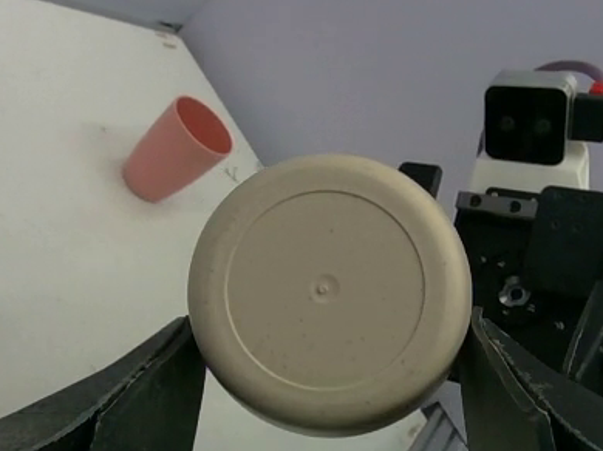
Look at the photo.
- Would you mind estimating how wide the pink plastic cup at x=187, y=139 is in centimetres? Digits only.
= 6.7
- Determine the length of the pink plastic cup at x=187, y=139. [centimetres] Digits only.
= 12.0
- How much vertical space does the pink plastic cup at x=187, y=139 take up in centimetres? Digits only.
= 10.3
